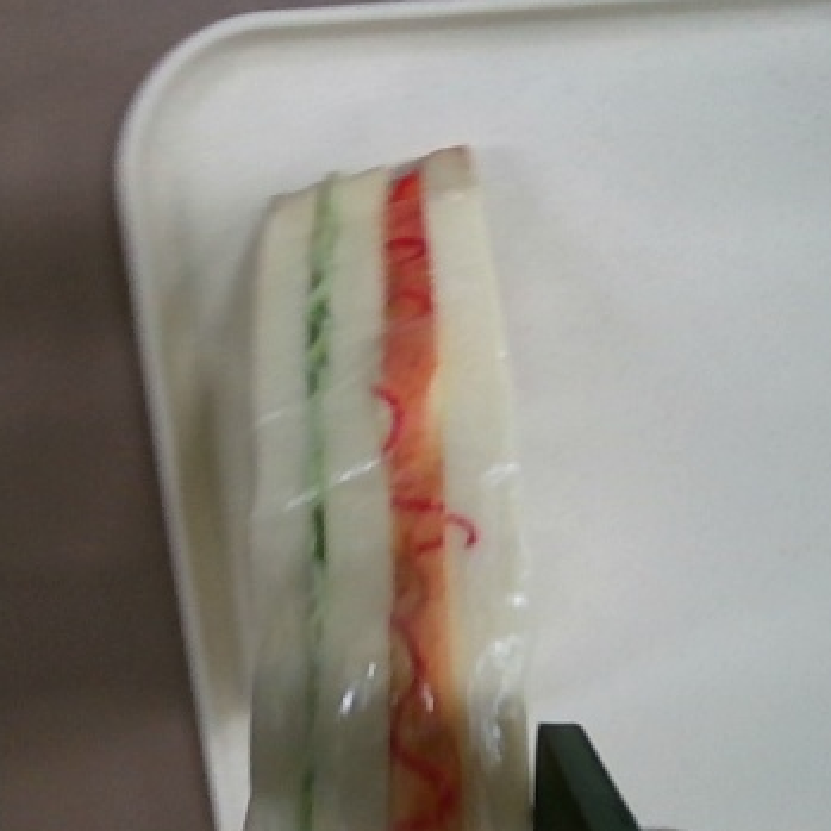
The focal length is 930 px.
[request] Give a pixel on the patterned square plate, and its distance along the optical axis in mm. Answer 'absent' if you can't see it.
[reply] absent
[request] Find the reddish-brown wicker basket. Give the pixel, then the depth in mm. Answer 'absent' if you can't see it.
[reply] absent
[request] Find the tray and give the pixel. Answer 'absent' if you can't see it.
[reply] (810, 384)
